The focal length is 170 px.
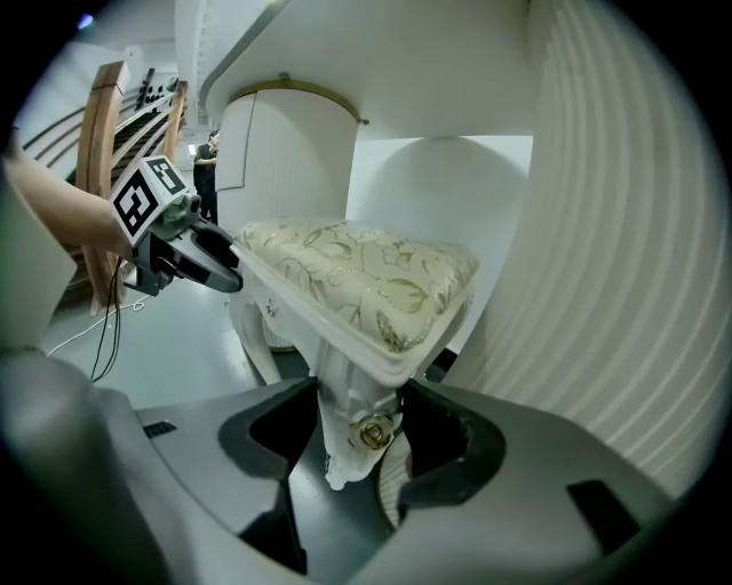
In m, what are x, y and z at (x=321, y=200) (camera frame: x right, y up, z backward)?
(-0.114, 0.238, -0.405)

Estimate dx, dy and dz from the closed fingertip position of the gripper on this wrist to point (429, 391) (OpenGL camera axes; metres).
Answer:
(0.037, 0.007, 0.035)

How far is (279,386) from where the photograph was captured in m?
0.075

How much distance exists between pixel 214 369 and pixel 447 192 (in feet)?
2.784

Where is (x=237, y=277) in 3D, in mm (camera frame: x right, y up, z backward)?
(-152, 19, -176)

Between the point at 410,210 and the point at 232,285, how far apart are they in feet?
1.800

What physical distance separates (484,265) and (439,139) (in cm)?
40.8

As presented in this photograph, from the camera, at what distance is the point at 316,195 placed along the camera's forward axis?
0.389 meters

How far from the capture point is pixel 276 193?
1.116ft

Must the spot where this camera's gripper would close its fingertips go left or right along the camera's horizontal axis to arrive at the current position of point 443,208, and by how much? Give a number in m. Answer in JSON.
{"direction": "right", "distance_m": 0.236}

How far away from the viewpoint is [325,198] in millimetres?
408

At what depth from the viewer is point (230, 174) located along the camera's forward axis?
0.297 m

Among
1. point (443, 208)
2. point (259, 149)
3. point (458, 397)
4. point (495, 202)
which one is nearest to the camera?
point (458, 397)

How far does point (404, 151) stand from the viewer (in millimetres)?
494

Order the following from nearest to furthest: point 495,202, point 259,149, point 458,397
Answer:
point 458,397
point 259,149
point 495,202

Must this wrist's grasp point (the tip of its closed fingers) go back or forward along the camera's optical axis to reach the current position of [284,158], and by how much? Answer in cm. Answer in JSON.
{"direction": "forward", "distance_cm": 19.9}

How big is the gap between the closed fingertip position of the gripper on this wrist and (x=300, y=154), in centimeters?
44.6

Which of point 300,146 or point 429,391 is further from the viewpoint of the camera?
point 300,146

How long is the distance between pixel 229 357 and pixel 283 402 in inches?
21.23

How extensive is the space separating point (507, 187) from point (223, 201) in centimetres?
71.7

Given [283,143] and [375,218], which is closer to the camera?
[283,143]

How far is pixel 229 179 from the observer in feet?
0.996

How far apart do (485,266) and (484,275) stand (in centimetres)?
2.6

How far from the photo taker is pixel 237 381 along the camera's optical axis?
0.366 meters

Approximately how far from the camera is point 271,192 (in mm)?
335

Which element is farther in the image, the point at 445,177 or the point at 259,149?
the point at 445,177

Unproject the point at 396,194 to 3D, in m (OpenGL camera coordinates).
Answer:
(0.107, 0.351, -0.564)
